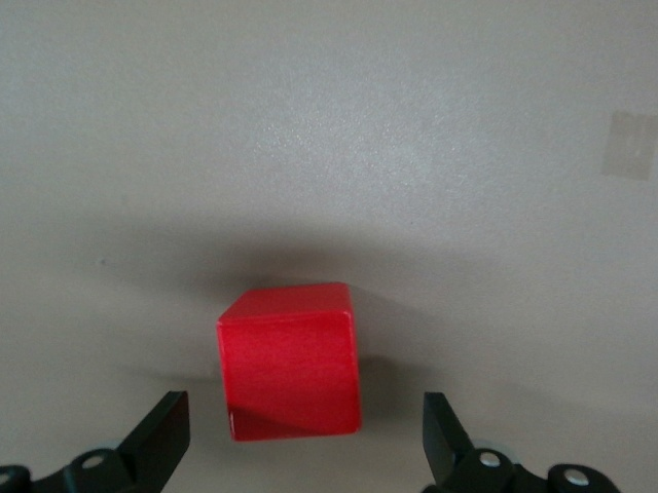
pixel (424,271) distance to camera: 17.7 cm.
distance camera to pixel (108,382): 18.3 cm.
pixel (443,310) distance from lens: 17.9 cm.
